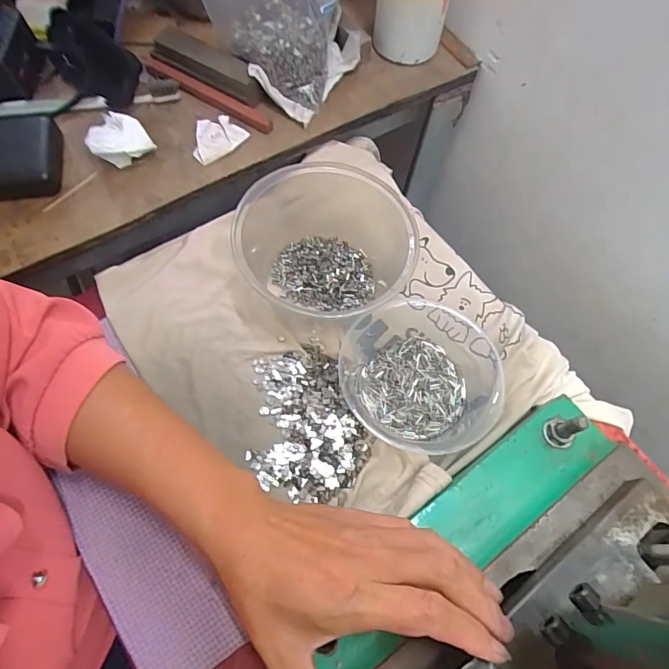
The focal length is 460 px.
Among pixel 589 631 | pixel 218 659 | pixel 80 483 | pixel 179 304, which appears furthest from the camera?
pixel 179 304

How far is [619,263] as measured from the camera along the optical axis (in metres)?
0.50

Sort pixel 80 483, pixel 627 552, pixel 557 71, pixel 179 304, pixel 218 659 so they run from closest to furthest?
1. pixel 627 552
2. pixel 218 659
3. pixel 80 483
4. pixel 179 304
5. pixel 557 71

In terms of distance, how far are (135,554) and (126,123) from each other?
14.33 inches

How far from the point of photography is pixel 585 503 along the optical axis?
0.30m

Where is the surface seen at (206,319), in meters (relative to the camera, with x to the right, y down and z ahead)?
(-0.110, -0.013, 0.400)

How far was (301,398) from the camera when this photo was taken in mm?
374

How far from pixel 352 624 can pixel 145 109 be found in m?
0.48

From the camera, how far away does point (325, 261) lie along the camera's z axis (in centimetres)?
42.8

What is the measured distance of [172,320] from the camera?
398 millimetres

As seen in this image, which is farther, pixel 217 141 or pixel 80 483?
pixel 217 141

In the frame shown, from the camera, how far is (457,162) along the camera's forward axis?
0.60 meters

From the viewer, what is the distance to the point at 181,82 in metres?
0.46

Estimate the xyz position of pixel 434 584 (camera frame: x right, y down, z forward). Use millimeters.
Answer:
(48, 121, 224)

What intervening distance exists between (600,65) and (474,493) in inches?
16.20

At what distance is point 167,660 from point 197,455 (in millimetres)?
149

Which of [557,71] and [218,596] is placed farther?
[557,71]

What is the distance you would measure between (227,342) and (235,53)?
277 mm

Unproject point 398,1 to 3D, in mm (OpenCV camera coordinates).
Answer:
(80, -412, 573)

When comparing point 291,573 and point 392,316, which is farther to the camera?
point 392,316

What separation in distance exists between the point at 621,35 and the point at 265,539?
49.6cm

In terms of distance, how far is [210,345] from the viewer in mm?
394

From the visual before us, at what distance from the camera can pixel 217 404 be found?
1.219ft
